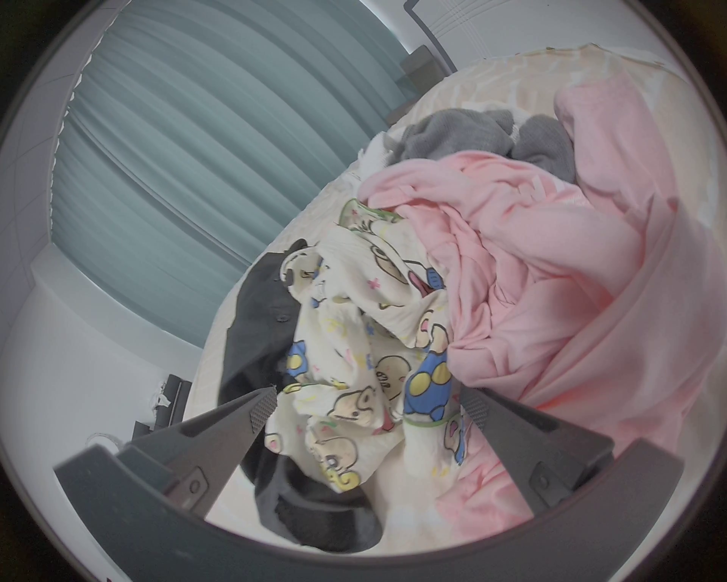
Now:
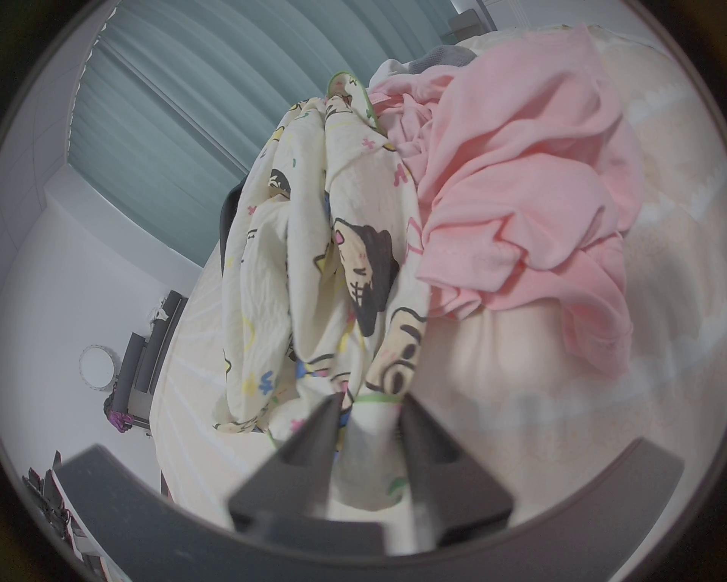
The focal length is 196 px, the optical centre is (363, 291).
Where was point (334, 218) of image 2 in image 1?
moved
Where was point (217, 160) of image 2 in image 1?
[198, 242]
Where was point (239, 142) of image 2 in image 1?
[218, 222]
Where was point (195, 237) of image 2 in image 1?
[188, 319]
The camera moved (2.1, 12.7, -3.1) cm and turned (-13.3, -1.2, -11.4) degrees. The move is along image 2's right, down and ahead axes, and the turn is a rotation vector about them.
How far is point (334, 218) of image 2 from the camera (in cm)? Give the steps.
In image 1: it moved, so can't triangulate
Depth ≈ 8.2 cm
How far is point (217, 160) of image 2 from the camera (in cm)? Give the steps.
In image 1: (198, 242)
Lens distortion: too large to triangulate
Depth ≈ 107.8 cm
